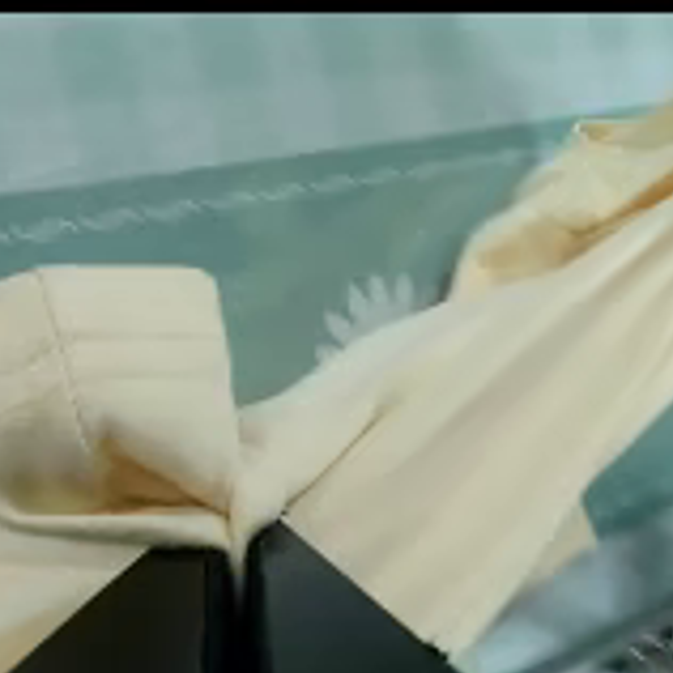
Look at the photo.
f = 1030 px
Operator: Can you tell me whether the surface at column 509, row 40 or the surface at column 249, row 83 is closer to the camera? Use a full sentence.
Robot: Checking the surface at column 509, row 40 against the surface at column 249, row 83, the one with less depth is the surface at column 249, row 83.
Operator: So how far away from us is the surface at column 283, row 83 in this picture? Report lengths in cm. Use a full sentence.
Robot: In this image, the depth of the surface at column 283, row 83 is roughly 55.6 centimetres.
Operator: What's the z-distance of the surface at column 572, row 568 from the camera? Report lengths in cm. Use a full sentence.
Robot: The distance from the camera to the surface at column 572, row 568 is 63.1 centimetres.
